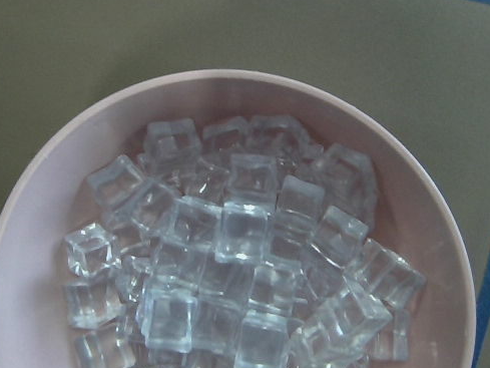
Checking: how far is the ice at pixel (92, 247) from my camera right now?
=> About 24.3 centimetres.
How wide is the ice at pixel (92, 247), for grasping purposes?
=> Looks like 2.8 centimetres.
